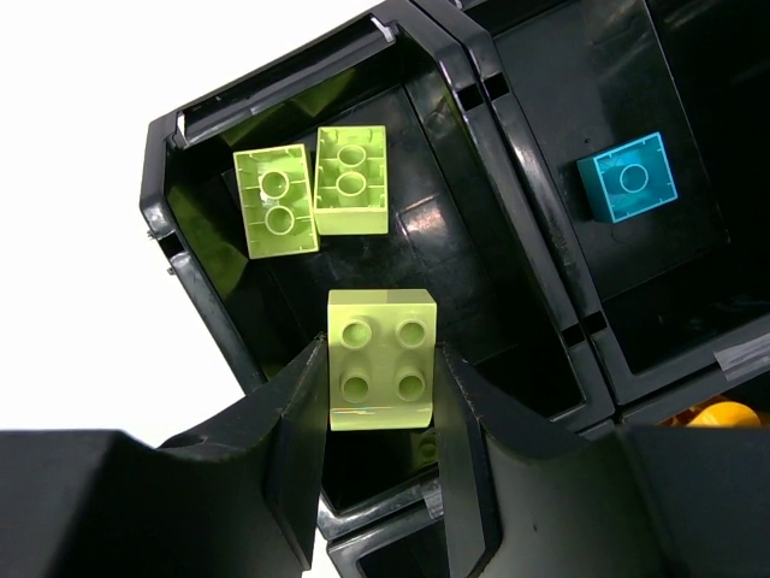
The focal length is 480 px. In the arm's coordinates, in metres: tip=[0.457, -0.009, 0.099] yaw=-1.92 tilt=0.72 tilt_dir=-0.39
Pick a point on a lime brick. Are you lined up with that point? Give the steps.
Lime brick: pixel (380, 328)
Spot straight below the gripper: (380, 353)
Error right in the picture ≈ 0.000 m
Error up in the picture ≈ 0.009 m
Picture right, in the arm's axes = (cos(yaw), sin(yaw)) = (cos(-1.92), sin(-1.92)) = (-0.342, -0.940)
Picture up, in the arm's axes = (-sin(yaw), cos(yaw)) = (0.940, -0.342)
Move = error right × picture right + error up × picture up = 0.000 × (-0.342, -0.940) + 0.009 × (0.940, -0.342) = (0.008, -0.003) m
New position = tip + move = (0.457, -0.009) + (0.008, -0.003) = (0.465, -0.012) m
Distance to move = √(0.008² + (-0.003)²) = 0.009 m
Lined up (within 0.02 m)? 0.009 < 0.02, so yes
